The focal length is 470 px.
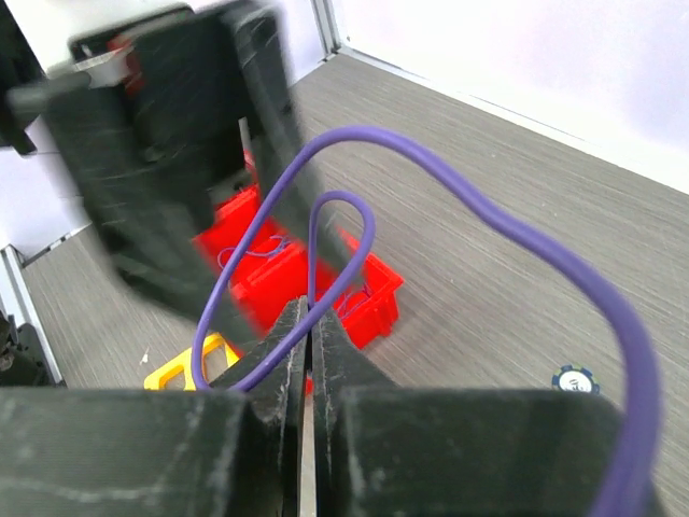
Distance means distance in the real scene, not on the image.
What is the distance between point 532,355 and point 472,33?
1.568 ft

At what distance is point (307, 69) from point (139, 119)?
879mm

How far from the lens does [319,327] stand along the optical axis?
0.388 feet

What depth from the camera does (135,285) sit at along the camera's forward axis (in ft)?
0.648

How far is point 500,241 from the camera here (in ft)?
1.878

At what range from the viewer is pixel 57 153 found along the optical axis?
0.146 meters

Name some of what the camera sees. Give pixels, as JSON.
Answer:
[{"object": "thin purple cable", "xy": [340, 195]}]

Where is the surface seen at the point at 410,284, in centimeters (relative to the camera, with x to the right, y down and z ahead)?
(7.8, 3.2, 56.2)

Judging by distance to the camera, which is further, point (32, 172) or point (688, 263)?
point (32, 172)

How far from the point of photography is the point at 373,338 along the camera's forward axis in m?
0.525

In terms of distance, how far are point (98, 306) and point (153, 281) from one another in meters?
0.533

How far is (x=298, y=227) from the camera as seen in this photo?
22.1 cm

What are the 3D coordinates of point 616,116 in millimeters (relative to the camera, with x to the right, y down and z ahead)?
(341, -178, 601)

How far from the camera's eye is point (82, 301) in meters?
0.661

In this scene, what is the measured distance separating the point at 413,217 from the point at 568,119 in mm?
256

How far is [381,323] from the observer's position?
499mm

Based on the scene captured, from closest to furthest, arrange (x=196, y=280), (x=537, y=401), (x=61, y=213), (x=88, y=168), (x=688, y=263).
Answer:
(x=537, y=401), (x=88, y=168), (x=196, y=280), (x=688, y=263), (x=61, y=213)

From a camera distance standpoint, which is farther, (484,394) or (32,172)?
(32,172)
